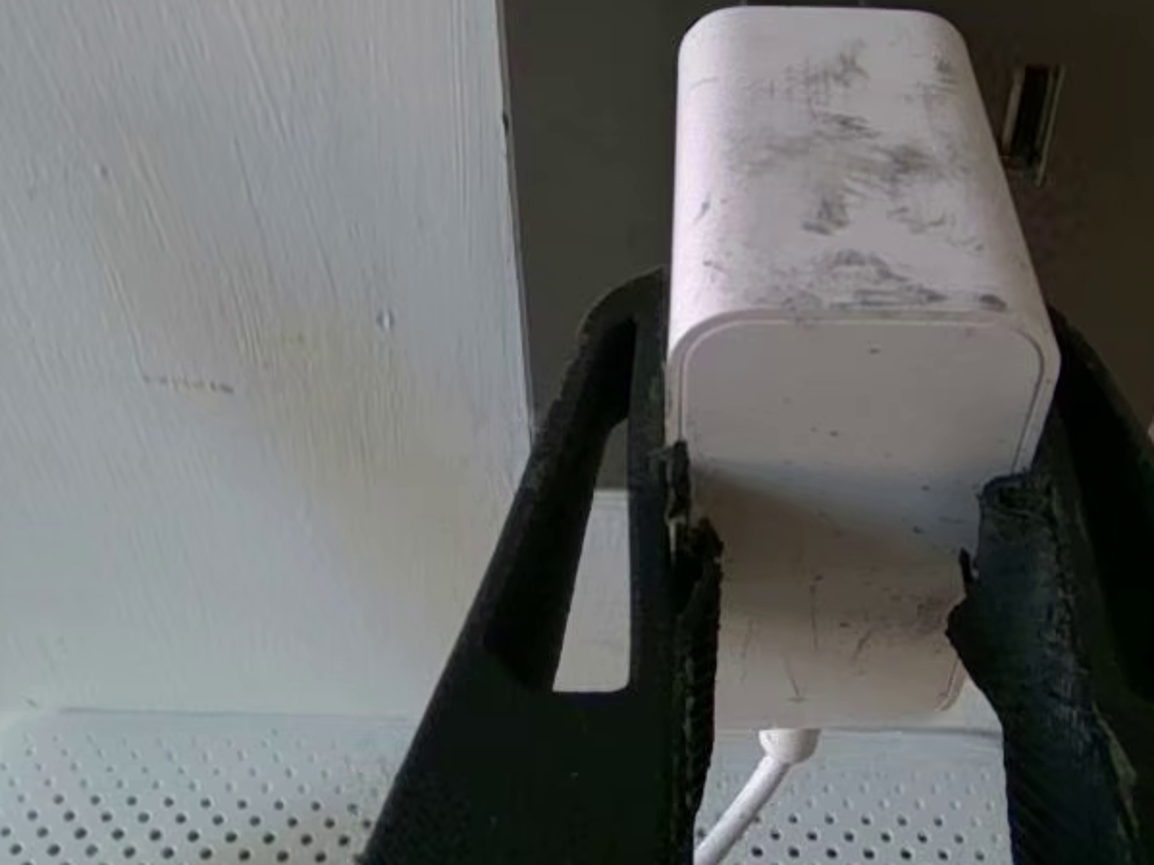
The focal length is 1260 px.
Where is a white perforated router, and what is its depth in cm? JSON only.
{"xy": [858, 324], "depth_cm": 9.5}
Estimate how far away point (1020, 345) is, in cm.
9.7
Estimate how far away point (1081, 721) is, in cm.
7.9
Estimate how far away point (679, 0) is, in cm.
13.9
